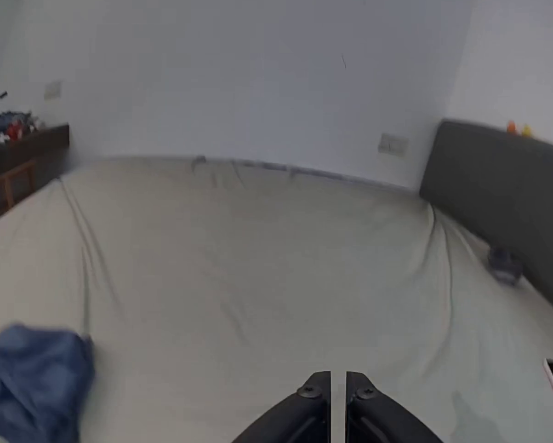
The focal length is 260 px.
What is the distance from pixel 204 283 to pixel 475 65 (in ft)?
5.409

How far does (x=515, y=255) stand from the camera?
26.09 inches

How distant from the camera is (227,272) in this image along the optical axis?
530 millimetres

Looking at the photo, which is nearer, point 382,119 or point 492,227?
point 492,227

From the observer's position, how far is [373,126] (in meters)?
1.356

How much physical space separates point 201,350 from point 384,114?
56.76 inches

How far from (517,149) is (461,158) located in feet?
1.195

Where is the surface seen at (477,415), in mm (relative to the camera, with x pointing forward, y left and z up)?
(226, -283, -283)

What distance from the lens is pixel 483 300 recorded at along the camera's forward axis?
489 mm

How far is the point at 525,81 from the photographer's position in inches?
26.37

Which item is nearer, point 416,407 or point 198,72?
point 416,407

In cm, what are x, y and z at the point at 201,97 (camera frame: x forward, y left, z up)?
(131.0, 42.6, 66.7)

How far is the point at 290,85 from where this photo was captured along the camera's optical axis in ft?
4.226

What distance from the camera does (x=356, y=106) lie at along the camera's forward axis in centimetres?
131.6

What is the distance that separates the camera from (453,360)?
0.330 metres

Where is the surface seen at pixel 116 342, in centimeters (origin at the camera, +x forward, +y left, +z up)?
(33.7, 26.1, -17.1)

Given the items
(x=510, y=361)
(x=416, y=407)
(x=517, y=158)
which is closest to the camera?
(x=416, y=407)

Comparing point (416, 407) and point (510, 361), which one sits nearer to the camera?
point (416, 407)

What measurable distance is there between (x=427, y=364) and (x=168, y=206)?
0.807m

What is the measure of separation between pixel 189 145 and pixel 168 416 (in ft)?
4.538

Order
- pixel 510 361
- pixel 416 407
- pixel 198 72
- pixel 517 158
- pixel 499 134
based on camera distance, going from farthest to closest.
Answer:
pixel 198 72, pixel 499 134, pixel 517 158, pixel 510 361, pixel 416 407

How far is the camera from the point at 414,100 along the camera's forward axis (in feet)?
4.173

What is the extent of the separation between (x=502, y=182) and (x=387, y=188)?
2.158ft
